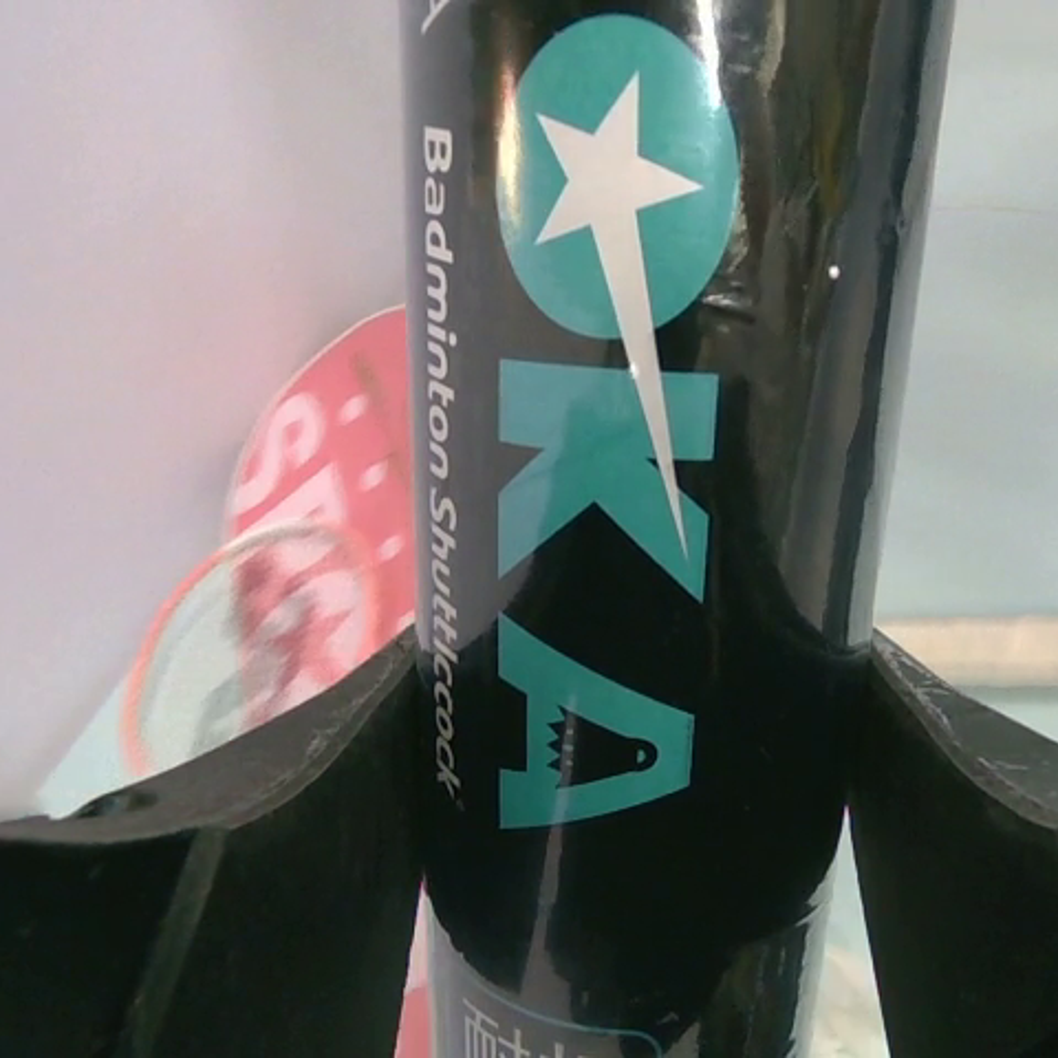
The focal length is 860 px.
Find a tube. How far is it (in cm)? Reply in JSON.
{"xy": [668, 192], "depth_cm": 8.5}
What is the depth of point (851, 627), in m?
0.109
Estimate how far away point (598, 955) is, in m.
0.107
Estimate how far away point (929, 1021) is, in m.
0.097
